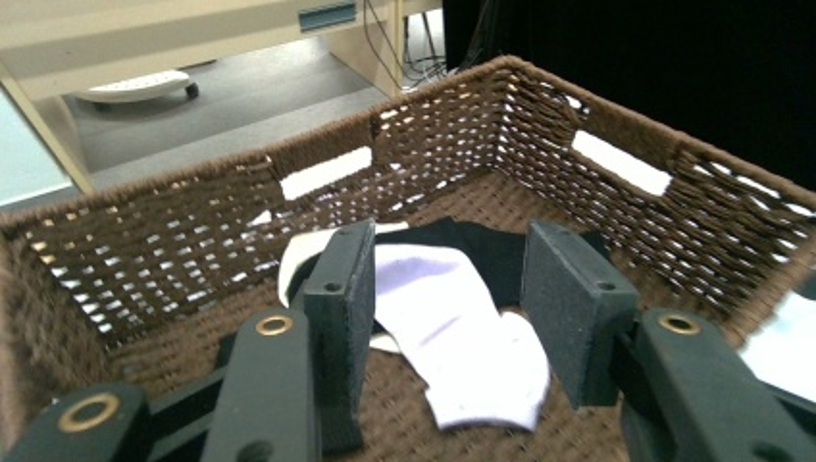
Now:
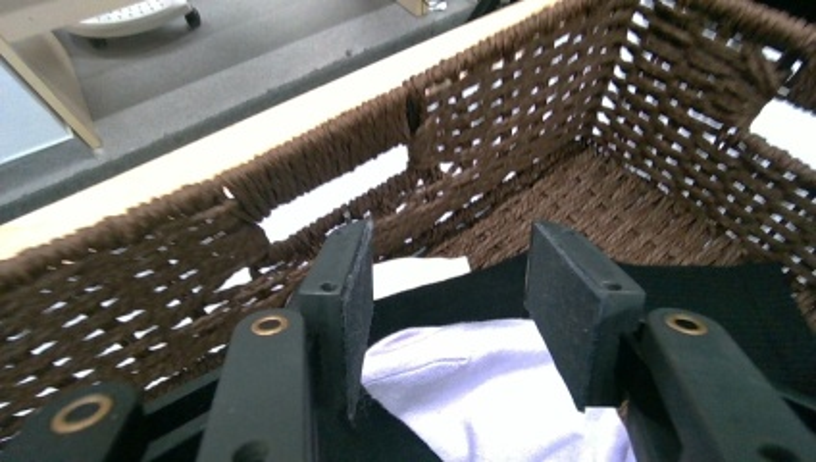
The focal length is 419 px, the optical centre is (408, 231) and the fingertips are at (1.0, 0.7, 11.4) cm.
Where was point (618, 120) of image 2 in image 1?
[510, 149]
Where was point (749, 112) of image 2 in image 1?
[570, 137]
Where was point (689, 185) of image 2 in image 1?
[553, 189]
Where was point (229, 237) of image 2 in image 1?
[264, 186]
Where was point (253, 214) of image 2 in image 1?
[279, 174]
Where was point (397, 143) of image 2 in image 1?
[363, 144]
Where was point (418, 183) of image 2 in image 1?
[376, 174]
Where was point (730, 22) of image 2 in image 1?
[553, 87]
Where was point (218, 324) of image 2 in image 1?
[247, 249]
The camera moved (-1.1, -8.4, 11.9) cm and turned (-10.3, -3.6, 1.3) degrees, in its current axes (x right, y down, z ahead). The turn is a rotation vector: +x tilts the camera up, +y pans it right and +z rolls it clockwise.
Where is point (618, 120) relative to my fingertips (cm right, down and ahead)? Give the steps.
In image 1: (510, 149)
Lens distortion: small
Without the rotation = (510, 149) rotated by (10.3, 3.6, -1.3) degrees = (542, 62)
Shift in x = 542 - 618 = -76 px
Pixels from centre = 542 - 408 = 134 px
Depth = (focal length × move right - pixels from centre × move ahead) / shift = (419 × (-1.1) - 134 × 11.9) / (-76) = (-460.9 - 1594.6) / (-76) = -2055.5 / (-76) = 27.0 cm
Right of the camera = (x - centre x) × depth / focal length = (618 - 408) × 27.0 / 419 = 13.5 cm
Down from the camera = (y - centre y) × depth / focal length = (120 - 231) × 27.0 / 419 = -7.2 cm
From the fingertips = (right, down, depth) - fingertips = (13.5, -7.2, 27.0) - (1.0, 0.7, 11.4) = (12.5, -7.9, 15.6) cm
Would the fingertips close on that exact spot? no
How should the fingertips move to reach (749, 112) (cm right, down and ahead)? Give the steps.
In image 1: (570, 137)
Lens distortion: small
Without the rotation = (570, 137) rotated by (10.3, 3.6, -1.3) degrees = (609, 45)
Shift in x = 609 - 749 = -140 px
Pixels from centre = 609 - 408 = 201 px
Depth = (focal length × move right - pixels from centre × move ahead) / shift = (419 × (-1.1) - 201 × 11.9) / (-140) = (-460.9 - 2391.9) / (-140) = -2852.8 / (-140) = 20.4 cm
Right of the camera ≈ 16.8 cm
Down from the camera ≈ -5.8 cm
From the fingertips = (right, down, depth) - fingertips = (16.8, -5.8, 20.4) - (1.0, 0.7, 11.4) = (15.8, -6.5, 9.0) cm
Would the fingertips close on that exact spot? no
